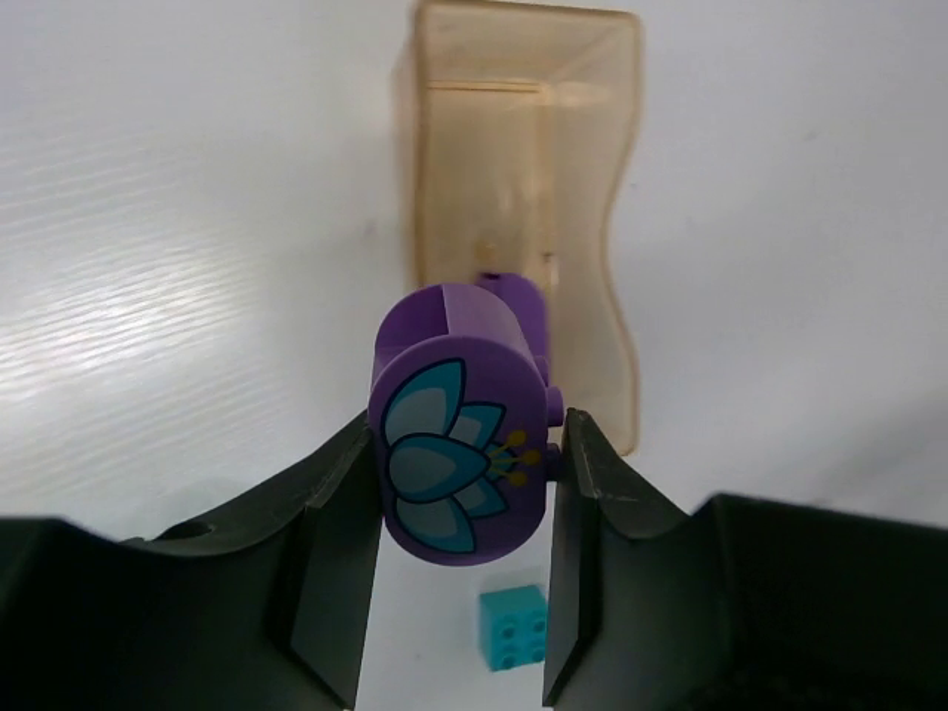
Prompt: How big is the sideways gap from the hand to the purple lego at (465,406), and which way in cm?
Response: Right 0.5 cm.

